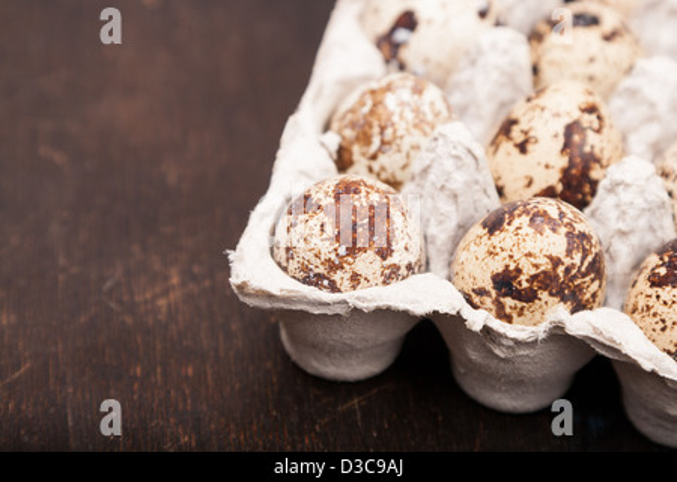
Of point (85, 193) and point (611, 202), the more distant from the viewpoint is point (85, 193).
The distance from the camera to the brown speckled egg at (531, 262) is 8.1 in.
The distance from the camera to point (375, 30) is 10.3 in.
The 3D distance between point (375, 30) and the brown speckled egg at (531, 262) comes to 3.1 in.
